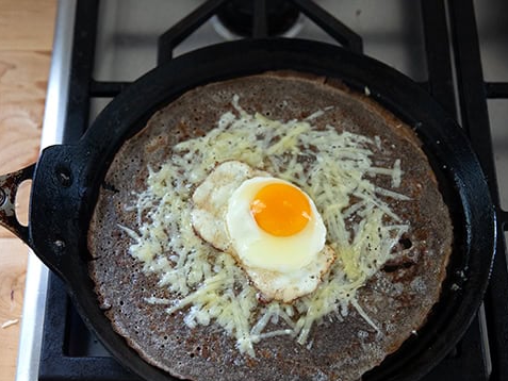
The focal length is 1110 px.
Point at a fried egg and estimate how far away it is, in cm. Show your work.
Location: (263, 229)
Opposite edges: (208, 177), (320, 281)
Size in the image = √((320 − 208)² + (281 − 177)²) = 153 px
Actual size ≈ 10.1 cm
Distance from the camera = focal length × actual size / size in the image = 1110 × 10.1 / 153 = 73.3 cm
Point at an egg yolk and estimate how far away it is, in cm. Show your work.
Location: (280, 209)
Opposite edges: (251, 201), (310, 217)
Size in the image = √((310 − 251)² + (217 − 201)²) = 61 px
Actual size ≈ 4.0 cm
Distance from the camera = focal length × actual size / size in the image = 1110 × 4.0 / 61 = 72.8 cm
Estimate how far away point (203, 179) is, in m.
0.756
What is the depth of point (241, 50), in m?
0.784
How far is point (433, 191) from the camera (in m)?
0.753
